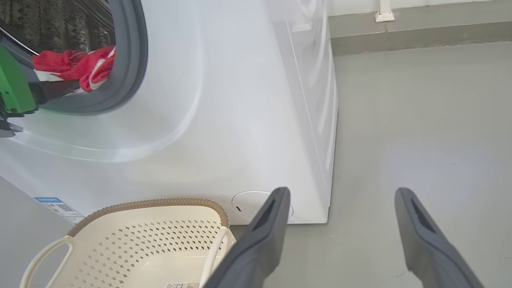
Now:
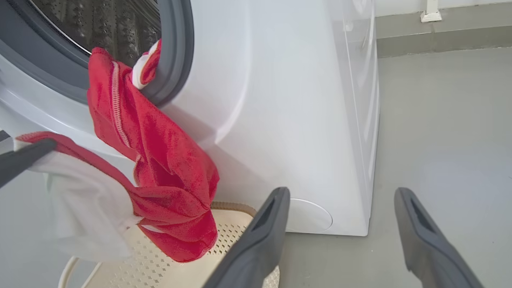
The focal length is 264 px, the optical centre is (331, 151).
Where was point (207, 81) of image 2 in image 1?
[162, 82]
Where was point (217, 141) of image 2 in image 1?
[172, 141]
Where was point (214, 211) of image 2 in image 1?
[176, 207]
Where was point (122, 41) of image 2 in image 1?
[72, 42]
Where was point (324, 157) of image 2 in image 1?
[279, 151]
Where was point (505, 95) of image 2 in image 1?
[451, 90]
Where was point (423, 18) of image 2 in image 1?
[377, 17]
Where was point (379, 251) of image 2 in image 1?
[337, 236]
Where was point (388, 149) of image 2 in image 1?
[346, 142]
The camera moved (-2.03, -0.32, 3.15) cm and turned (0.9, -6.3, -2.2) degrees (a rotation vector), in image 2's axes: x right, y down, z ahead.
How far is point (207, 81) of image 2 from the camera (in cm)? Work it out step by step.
In image 1: (162, 82)
Lens distortion: small
With the camera's turn undone = (162, 82) rotated by (-0.9, 6.3, 2.2) degrees = (203, 85)
Disparity in x = 203 - 207 = -4 px, too small to triangulate
Depth ≈ 27.5 cm
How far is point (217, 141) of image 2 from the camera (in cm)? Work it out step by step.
In image 1: (172, 141)
Lens distortion: small
With the camera's turn undone = (172, 141) rotated by (-0.9, 6.3, 2.2) degrees = (210, 140)
Disparity in x = 210 - 217 = -7 px, too small to triangulate
Depth ≈ 31.7 cm
